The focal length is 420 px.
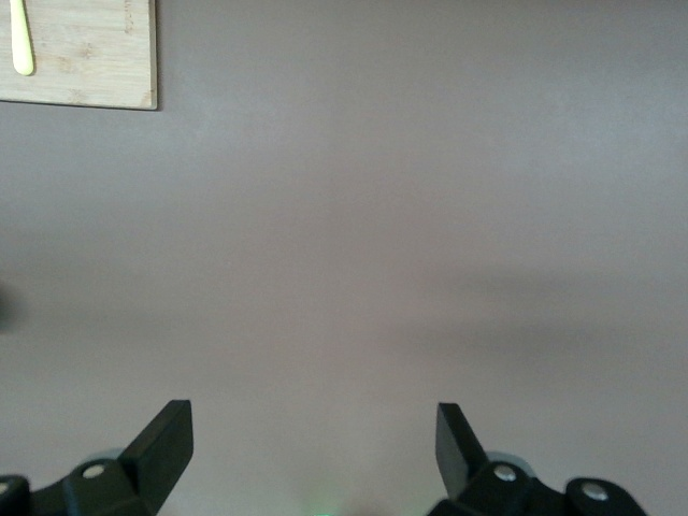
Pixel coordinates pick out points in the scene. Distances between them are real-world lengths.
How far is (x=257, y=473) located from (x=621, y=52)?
0.799m

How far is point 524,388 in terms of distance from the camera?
626 mm

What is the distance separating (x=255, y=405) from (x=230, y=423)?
51 mm

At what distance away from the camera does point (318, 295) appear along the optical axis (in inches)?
23.69

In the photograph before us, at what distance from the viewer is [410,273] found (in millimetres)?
593

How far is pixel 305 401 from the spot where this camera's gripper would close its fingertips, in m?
0.501

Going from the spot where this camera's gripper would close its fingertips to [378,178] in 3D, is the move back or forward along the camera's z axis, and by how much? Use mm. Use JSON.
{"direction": "forward", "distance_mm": 403}

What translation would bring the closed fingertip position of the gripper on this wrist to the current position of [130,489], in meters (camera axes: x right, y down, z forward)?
(-0.049, 0.004, -0.050)

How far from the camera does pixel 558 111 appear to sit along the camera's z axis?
544 millimetres

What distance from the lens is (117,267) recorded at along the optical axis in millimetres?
599

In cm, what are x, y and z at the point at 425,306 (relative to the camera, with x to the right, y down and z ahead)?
(11.3, 6.8, 60.2)

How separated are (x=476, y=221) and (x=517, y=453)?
37.5 cm

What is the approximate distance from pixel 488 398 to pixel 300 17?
59.7 centimetres

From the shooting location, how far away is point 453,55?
533mm

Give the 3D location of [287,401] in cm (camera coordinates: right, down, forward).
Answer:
(-9.1, 21.8, 63.7)

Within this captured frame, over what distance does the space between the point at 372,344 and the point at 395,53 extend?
401 mm

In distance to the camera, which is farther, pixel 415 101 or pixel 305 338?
pixel 305 338

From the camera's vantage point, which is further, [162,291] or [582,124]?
[162,291]

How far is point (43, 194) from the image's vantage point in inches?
22.76

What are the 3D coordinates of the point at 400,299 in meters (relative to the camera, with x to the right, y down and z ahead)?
(0.077, 0.057, 0.601)

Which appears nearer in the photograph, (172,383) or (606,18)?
(606,18)

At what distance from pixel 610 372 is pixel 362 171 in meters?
0.475

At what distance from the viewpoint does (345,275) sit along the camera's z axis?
595mm

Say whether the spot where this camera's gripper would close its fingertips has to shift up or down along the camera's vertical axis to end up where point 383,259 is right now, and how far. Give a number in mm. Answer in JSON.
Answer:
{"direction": "up", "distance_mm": 60}

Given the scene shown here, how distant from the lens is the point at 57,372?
0.634 meters
